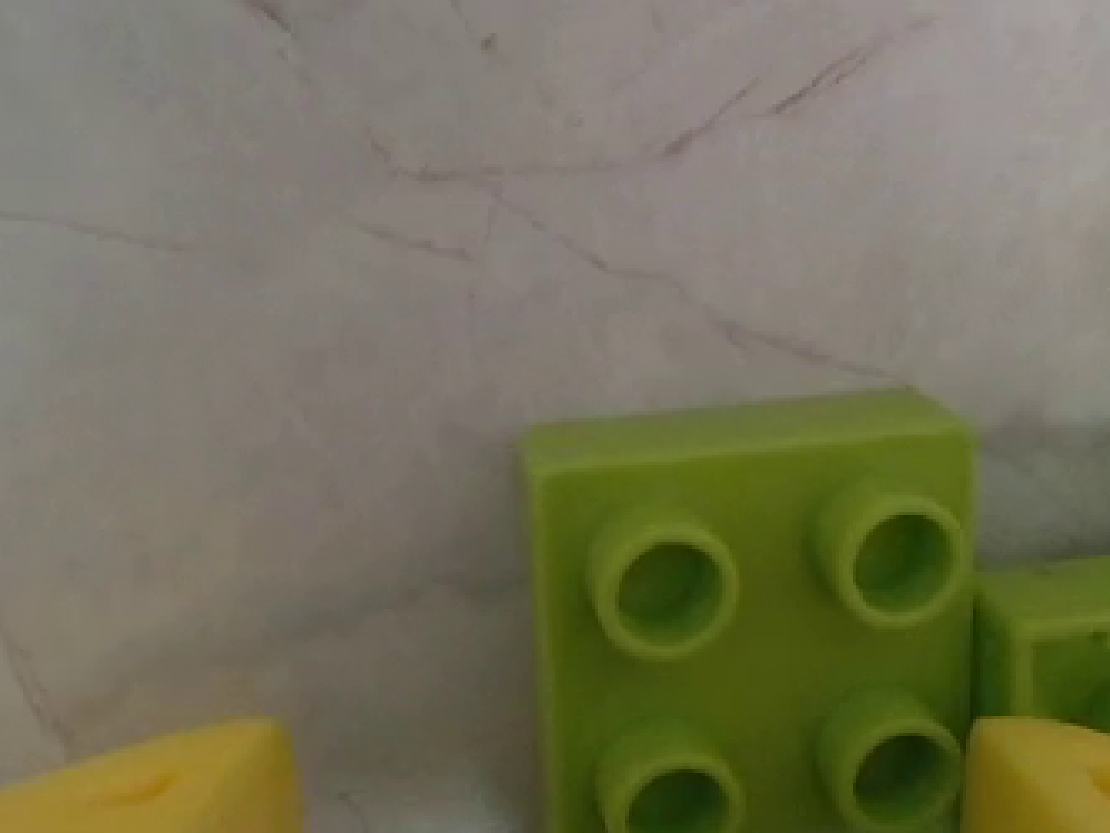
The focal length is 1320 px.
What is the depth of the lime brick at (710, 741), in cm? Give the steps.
Actual size ≈ 2.9 cm
Opposite edges: (543, 741), (961, 741)
Size in the image = 961 − 543 = 418 px
Depth = focal length × actual size / size in the image = 1320 × 2.9 / 418 = 9.2 cm
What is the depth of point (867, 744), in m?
0.089
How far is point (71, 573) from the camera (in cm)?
9.0
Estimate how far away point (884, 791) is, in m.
0.094
